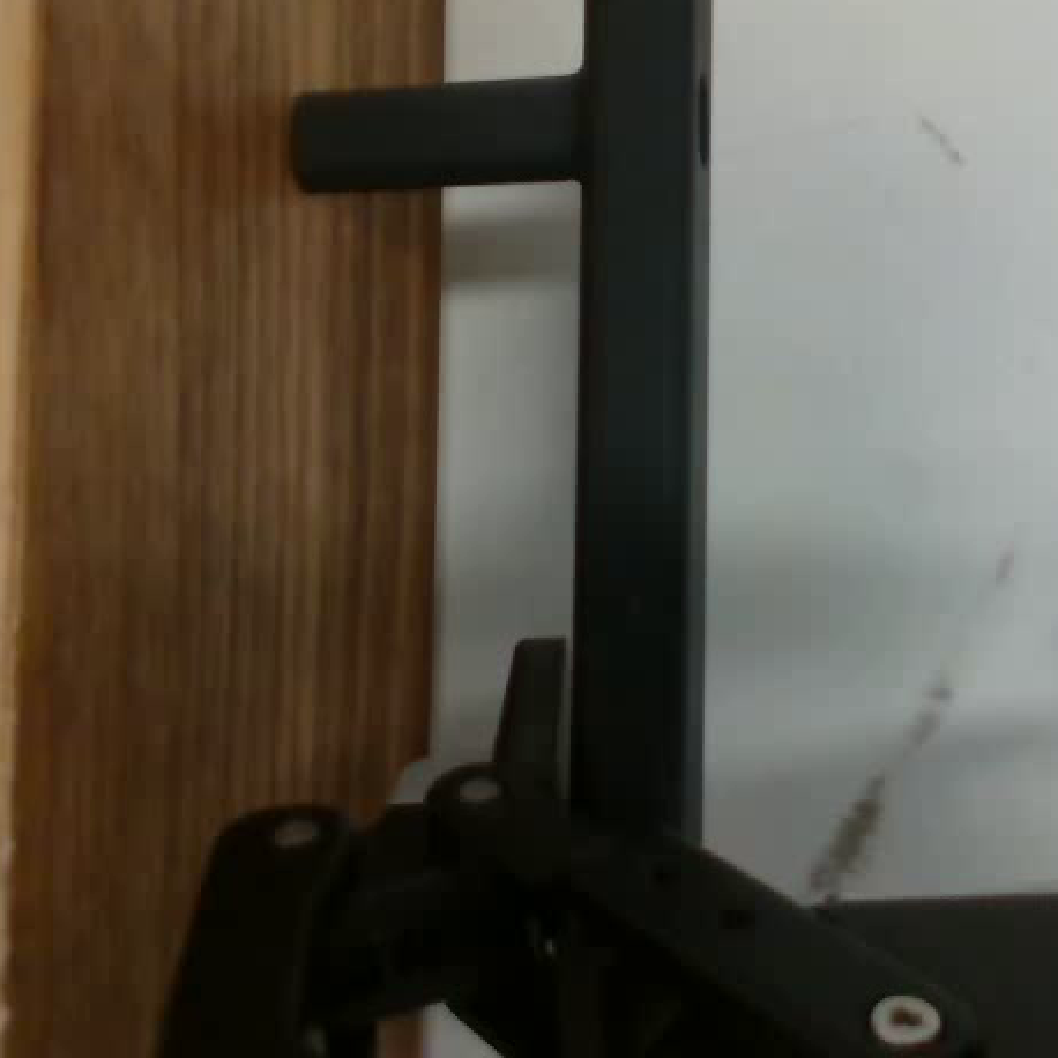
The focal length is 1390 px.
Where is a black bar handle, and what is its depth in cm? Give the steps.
Location: (497, 132)
Edges: (434, 87), (440, 186)
Apparent size = √((440 − 434)² + (186 − 87)²) = 99 px
True size ≈ 1.3 cm
Depth = focal length × true size / apparent size = 1390 × 1.3 / 99 = 18.3 cm
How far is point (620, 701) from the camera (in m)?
0.162
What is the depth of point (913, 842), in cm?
22.0
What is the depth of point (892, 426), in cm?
22.7
